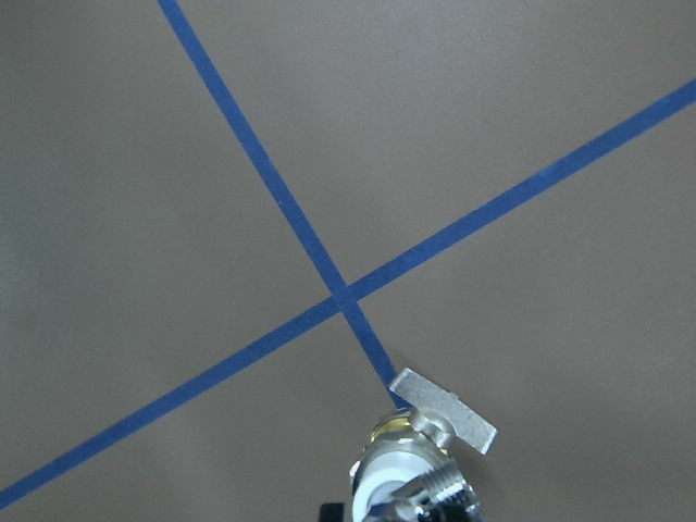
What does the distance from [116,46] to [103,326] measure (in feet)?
0.558

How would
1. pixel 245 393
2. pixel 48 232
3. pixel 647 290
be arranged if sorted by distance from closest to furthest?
pixel 647 290 < pixel 245 393 < pixel 48 232

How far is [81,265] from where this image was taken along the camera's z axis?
30.5 centimetres

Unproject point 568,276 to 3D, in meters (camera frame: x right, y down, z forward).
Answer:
(0.114, 0.009, 0.260)

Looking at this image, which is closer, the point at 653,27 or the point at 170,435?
the point at 653,27

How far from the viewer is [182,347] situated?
293 millimetres

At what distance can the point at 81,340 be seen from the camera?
304mm

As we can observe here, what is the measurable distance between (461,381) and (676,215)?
0.137 metres

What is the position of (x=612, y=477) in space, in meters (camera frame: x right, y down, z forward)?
(0.135, 0.111, 0.254)

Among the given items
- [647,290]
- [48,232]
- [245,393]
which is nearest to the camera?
[647,290]

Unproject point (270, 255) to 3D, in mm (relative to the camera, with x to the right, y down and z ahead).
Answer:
(-44, -2, 286)

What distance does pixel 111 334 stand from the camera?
11.84 inches

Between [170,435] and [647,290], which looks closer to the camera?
[647,290]

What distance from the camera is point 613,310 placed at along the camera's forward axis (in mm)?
256

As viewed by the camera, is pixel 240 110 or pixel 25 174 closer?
pixel 240 110

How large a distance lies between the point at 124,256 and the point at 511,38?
0.251 metres

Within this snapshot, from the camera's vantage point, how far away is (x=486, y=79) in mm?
268

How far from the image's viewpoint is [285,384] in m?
0.283

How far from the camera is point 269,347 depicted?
285 millimetres

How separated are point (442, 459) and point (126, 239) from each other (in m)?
0.217

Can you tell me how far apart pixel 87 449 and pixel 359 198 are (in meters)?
0.222

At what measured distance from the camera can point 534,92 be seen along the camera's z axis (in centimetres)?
26.4

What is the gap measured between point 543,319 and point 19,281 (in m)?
0.311
